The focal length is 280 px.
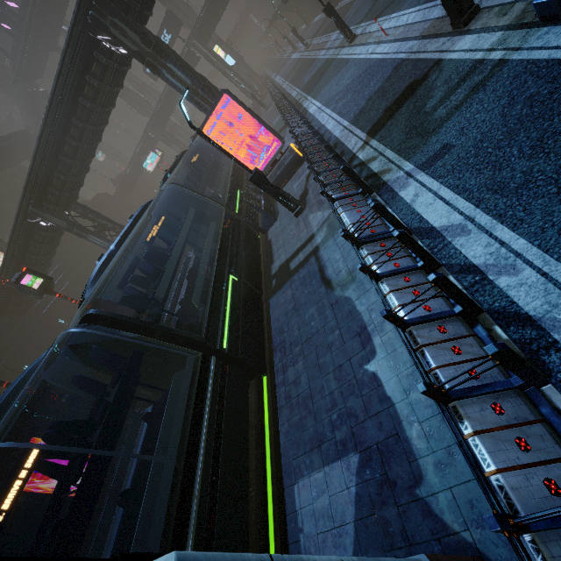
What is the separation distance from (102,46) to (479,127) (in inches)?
748

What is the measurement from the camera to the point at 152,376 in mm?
7805

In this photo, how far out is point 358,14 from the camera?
65.3 feet

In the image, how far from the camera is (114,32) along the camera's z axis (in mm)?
15094

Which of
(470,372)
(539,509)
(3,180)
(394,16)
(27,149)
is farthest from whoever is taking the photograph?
(3,180)

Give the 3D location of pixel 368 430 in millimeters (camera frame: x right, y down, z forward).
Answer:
(1532, 2615, 4879)

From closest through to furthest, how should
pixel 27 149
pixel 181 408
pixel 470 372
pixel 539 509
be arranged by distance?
pixel 539 509, pixel 470 372, pixel 181 408, pixel 27 149

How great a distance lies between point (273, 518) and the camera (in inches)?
263

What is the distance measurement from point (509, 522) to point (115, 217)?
171ft

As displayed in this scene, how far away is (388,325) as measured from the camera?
557 centimetres

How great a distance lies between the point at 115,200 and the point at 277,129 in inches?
1426

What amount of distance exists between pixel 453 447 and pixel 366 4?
87.5 feet

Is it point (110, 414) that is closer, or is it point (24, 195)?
point (110, 414)

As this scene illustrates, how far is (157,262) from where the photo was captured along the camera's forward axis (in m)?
9.26

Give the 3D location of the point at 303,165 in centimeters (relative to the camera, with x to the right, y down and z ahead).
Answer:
(117, -582, 1417)

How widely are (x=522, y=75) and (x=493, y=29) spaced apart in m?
2.79

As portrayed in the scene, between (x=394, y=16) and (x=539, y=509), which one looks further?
(x=394, y=16)

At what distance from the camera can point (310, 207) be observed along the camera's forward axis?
11.1 meters

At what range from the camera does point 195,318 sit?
32.6 ft

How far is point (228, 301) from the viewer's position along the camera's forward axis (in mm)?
8883

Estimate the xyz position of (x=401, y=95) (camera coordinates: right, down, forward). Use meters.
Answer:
(4.12, -6.28, 9.51)

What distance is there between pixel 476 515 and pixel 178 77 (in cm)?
2403

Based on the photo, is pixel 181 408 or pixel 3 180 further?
pixel 3 180
